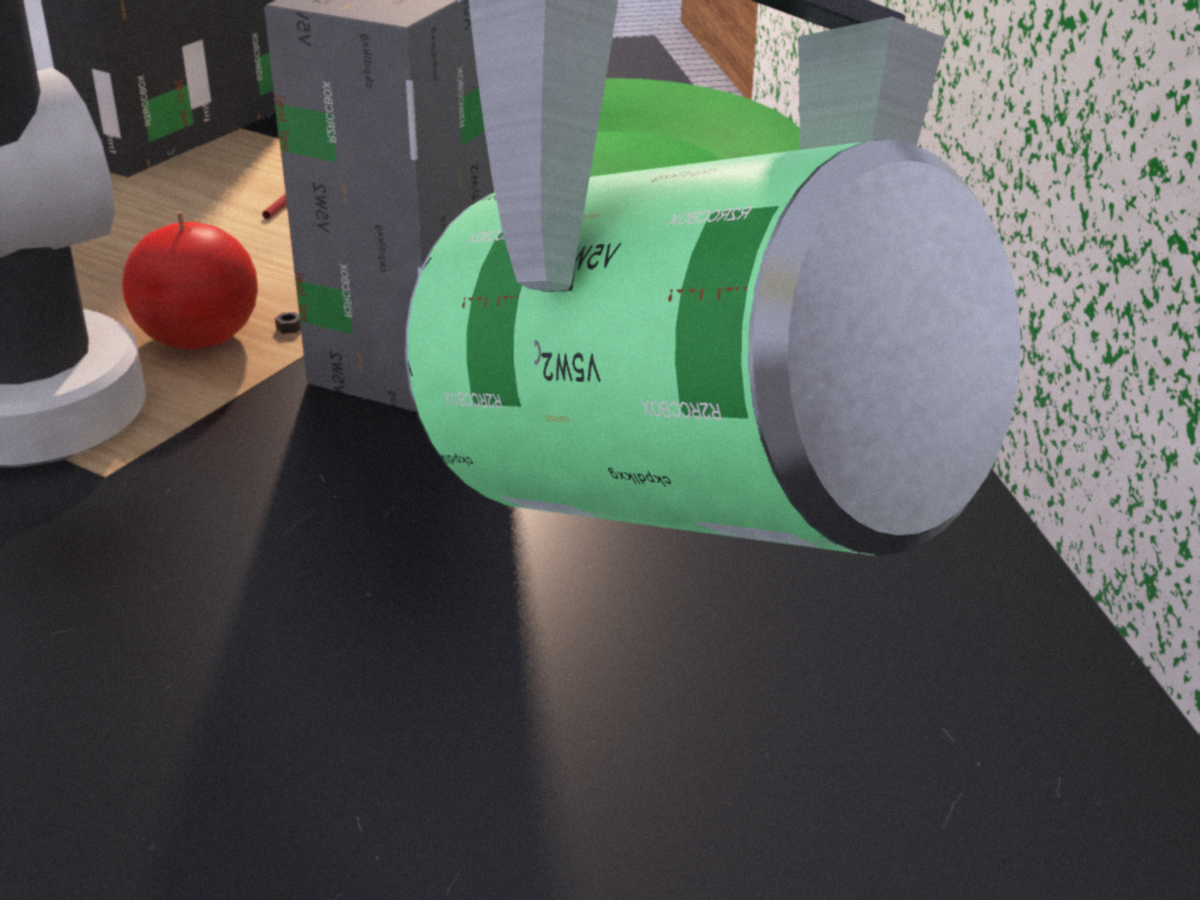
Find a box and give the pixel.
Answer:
[371,170]

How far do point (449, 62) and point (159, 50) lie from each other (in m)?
0.393

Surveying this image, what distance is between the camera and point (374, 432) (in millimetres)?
749

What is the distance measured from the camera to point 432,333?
0.314 m

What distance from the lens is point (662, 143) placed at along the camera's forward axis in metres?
1.064

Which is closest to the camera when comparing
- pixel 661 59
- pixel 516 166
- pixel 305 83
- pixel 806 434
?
pixel 806 434

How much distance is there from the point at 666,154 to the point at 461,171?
1.128 ft

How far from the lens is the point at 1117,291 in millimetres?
776

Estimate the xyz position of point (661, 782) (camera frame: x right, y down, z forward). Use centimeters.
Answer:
(2.3, 12.2, 55.0)

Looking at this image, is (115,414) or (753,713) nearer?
(753,713)

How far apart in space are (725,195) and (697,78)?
2991mm

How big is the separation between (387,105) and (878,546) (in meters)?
0.470

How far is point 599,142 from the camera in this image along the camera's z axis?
3.494 feet

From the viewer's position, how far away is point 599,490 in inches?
11.62

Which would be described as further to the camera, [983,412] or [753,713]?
[753,713]

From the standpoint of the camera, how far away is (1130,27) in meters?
0.738

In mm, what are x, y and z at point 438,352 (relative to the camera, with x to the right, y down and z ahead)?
(-34, -20, 313)

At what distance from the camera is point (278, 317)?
835 mm
